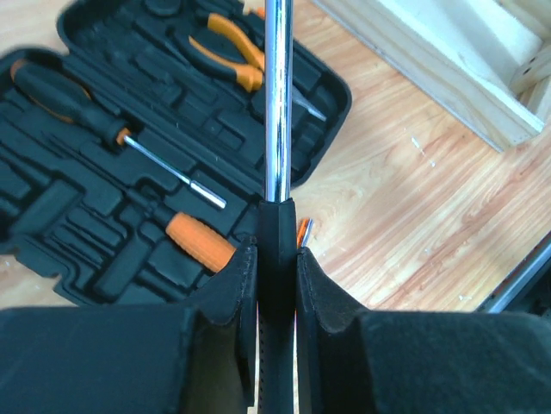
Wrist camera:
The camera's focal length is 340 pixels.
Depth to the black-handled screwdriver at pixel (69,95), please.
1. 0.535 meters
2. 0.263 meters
2
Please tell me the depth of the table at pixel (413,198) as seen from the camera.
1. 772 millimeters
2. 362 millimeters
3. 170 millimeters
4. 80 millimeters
2
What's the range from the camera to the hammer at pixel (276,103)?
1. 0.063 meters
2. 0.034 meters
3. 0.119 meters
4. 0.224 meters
3
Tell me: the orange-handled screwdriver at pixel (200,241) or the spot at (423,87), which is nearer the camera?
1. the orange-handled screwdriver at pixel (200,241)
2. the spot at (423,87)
1
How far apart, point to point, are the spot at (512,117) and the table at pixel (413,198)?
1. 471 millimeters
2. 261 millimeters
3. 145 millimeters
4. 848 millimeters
3
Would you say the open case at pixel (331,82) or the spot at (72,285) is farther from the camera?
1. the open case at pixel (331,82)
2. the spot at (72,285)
1
